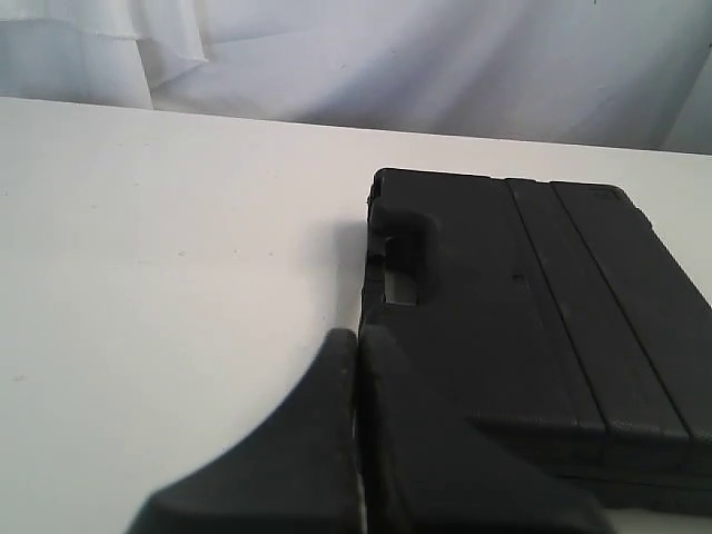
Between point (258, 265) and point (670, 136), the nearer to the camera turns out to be point (258, 265).
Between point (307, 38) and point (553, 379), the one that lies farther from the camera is point (307, 38).
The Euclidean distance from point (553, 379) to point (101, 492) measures 233 mm.
